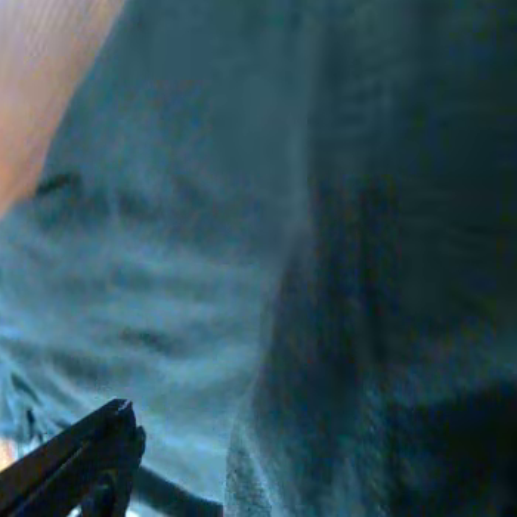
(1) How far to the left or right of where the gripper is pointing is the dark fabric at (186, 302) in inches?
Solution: left 1.5
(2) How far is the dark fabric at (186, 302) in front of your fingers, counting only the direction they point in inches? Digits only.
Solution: 2.5
